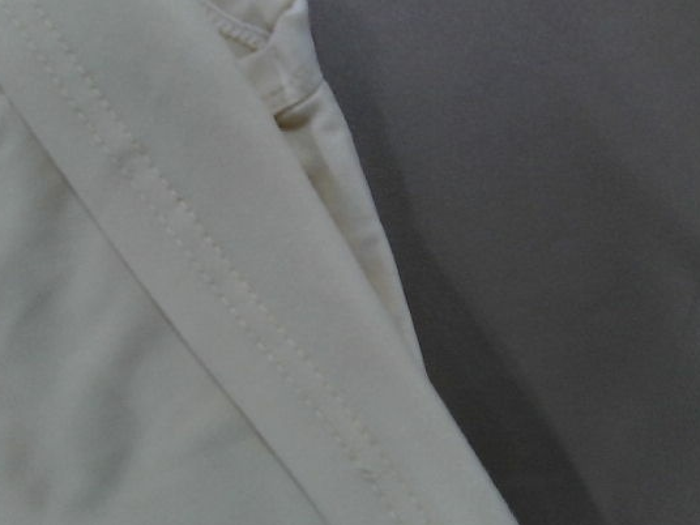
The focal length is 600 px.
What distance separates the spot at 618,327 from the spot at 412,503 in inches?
2.5 inches
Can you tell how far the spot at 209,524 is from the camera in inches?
5.8 inches
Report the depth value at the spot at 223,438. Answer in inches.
5.8 inches
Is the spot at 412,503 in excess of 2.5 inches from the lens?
yes
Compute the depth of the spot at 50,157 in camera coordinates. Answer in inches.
5.9 inches
